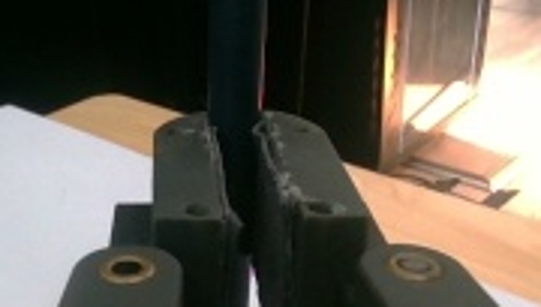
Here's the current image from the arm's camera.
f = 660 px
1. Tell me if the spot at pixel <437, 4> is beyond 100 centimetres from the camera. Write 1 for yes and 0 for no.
1
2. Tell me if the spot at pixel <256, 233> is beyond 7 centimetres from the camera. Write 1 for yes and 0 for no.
1
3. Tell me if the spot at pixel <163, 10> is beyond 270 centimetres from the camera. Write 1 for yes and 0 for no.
0
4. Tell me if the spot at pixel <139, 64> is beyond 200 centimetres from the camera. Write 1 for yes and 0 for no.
0
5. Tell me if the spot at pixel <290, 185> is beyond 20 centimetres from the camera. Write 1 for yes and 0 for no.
0
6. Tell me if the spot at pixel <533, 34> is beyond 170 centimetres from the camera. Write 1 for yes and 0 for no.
1
